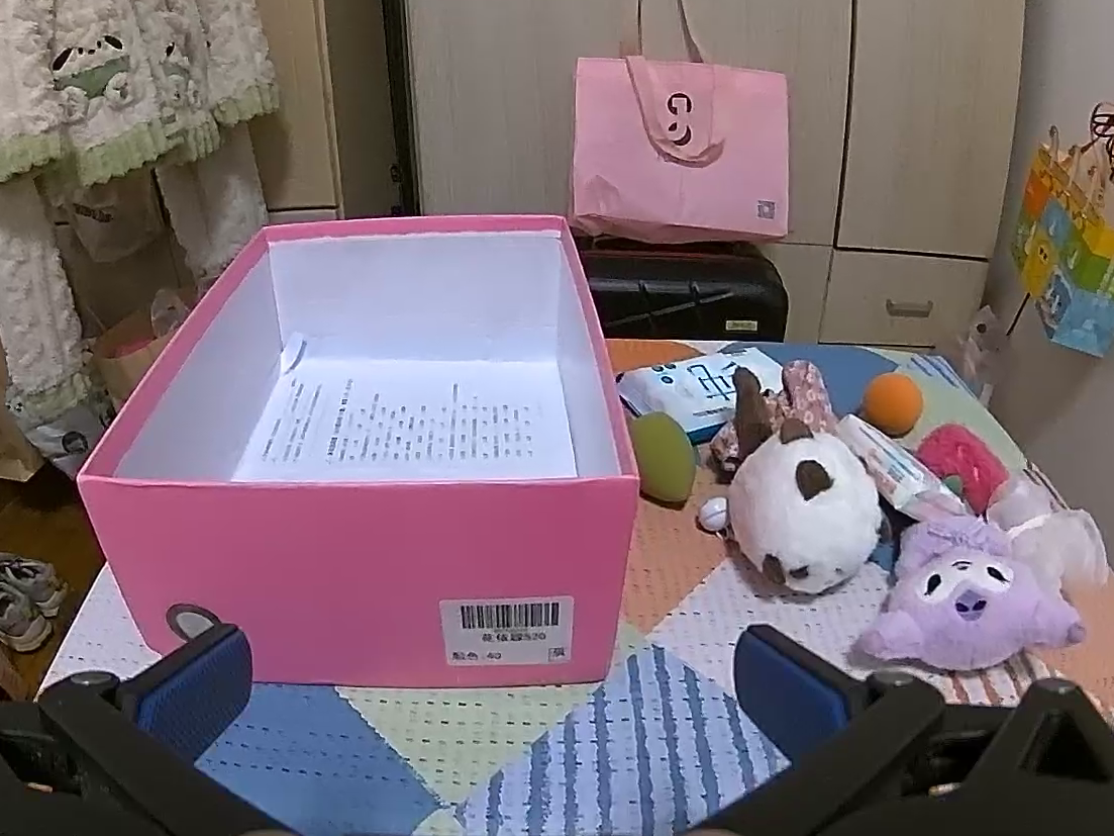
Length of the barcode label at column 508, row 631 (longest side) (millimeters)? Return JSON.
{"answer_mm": 49}

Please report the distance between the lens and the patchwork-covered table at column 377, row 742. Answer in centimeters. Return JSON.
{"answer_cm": 28.3}

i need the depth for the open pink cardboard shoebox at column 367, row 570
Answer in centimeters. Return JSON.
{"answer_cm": 26.2}

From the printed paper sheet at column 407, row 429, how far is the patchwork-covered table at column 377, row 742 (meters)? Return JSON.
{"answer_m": 0.223}

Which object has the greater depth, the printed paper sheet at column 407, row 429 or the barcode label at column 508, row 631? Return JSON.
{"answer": "printed paper sheet"}

